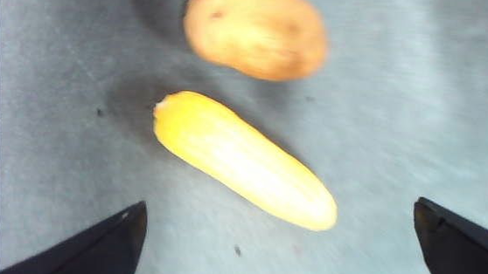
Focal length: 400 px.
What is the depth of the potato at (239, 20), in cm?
25.5
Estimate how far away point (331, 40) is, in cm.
31.9
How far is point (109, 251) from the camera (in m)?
0.106
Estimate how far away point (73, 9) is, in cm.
25.1
